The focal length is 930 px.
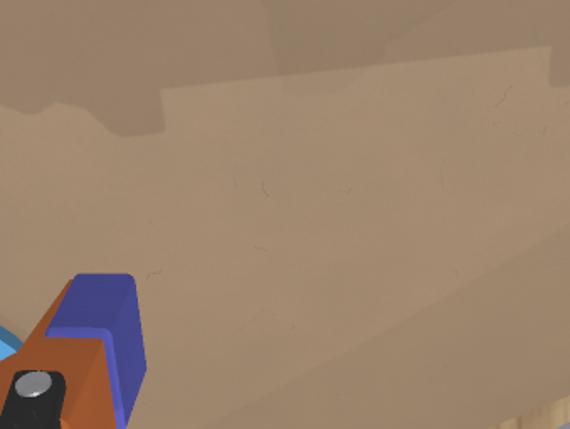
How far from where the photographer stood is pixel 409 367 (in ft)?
0.862

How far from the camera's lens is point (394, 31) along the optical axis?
0.612 ft

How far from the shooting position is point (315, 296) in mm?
239

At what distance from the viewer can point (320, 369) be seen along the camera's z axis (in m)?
0.259

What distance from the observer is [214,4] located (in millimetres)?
179

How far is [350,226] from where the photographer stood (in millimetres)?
223

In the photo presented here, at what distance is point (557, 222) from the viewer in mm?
229

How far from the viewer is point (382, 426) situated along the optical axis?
0.281 metres
